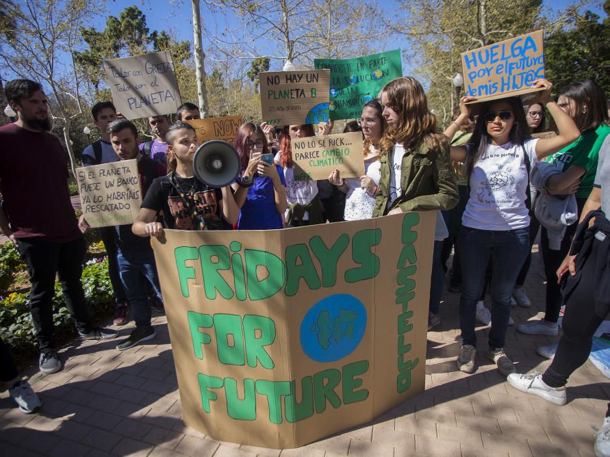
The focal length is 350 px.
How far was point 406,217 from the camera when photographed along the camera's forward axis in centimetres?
210

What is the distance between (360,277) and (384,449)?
1030 mm

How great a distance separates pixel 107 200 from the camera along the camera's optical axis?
2.70 metres

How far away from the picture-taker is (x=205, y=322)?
1.97 metres

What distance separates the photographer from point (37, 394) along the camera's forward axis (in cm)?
273

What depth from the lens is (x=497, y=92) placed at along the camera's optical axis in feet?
8.07

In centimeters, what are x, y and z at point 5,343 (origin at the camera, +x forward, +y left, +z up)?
(312, 264, -102)

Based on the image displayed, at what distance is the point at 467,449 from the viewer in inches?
80.9

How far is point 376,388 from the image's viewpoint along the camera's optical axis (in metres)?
2.24

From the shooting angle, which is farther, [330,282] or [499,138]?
[499,138]

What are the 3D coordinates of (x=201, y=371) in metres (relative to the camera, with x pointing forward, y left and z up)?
(2.09, 0.61, -0.85)

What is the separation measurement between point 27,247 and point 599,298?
411 cm

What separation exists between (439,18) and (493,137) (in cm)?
1518

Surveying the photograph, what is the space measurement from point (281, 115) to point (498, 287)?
2.31m

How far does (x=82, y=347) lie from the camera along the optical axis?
11.3ft

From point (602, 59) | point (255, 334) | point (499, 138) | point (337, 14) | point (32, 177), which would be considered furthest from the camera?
point (602, 59)

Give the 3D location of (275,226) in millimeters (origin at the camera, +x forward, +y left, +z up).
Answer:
(2999, 250, 20)

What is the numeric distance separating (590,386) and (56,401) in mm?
3963

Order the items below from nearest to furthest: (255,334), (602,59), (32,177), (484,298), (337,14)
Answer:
(255,334) → (32,177) → (484,298) → (337,14) → (602,59)

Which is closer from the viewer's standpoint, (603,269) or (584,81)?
(603,269)

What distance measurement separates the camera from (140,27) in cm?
4226

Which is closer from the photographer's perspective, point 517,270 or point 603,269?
point 603,269

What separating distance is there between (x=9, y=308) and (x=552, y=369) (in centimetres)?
487
